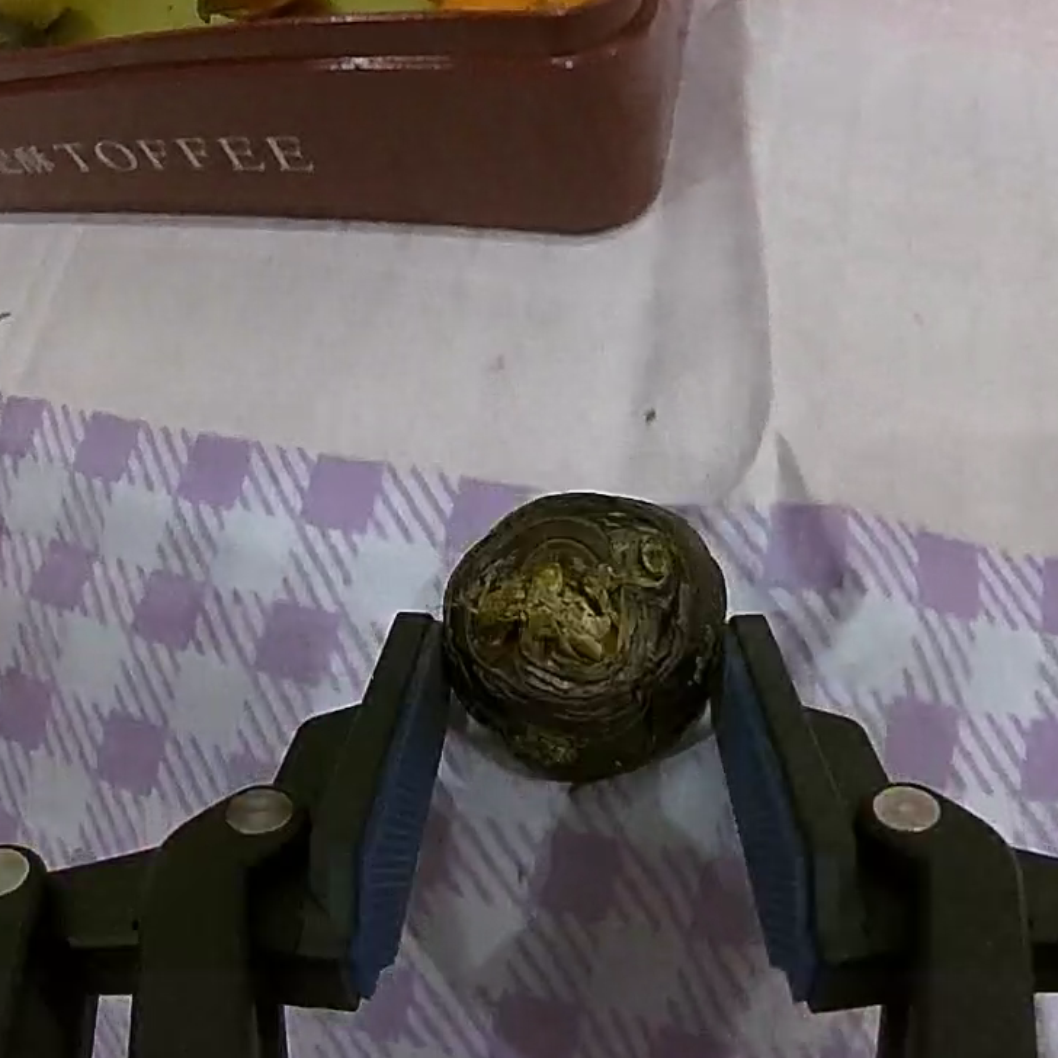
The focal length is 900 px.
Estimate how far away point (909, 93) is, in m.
0.173
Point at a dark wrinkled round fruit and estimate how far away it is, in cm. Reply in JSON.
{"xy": [586, 615], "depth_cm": 10.8}
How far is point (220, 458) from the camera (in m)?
0.152
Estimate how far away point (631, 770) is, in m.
0.116
